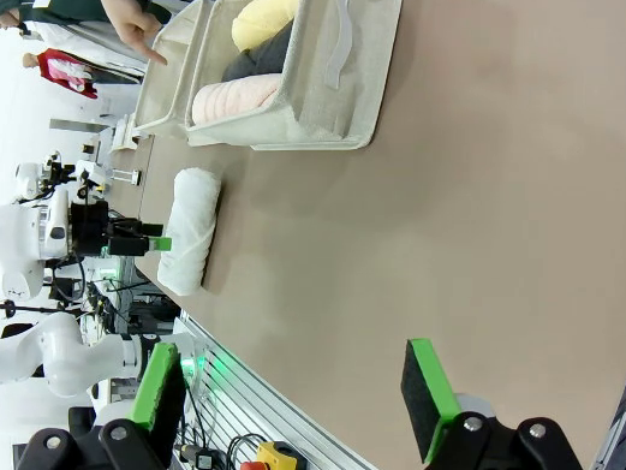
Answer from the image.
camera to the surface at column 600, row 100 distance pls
26.4 cm
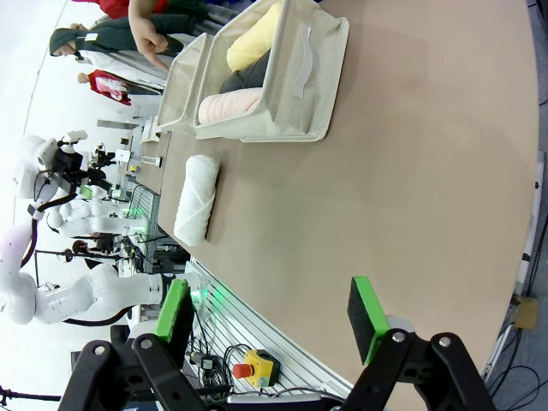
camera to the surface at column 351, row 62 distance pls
42.3 cm
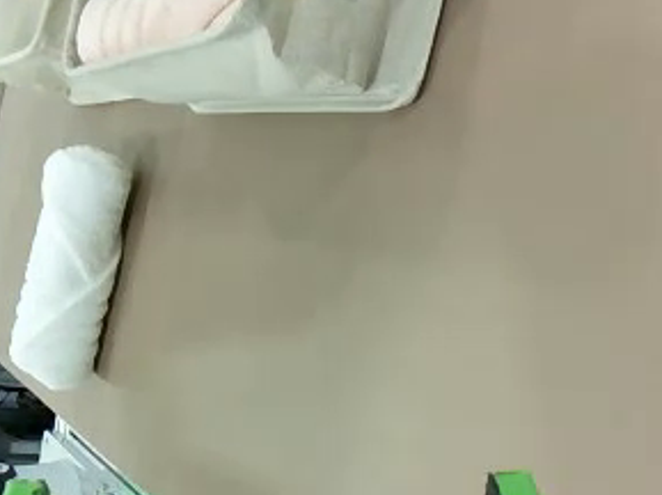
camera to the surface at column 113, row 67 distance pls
52.2 cm
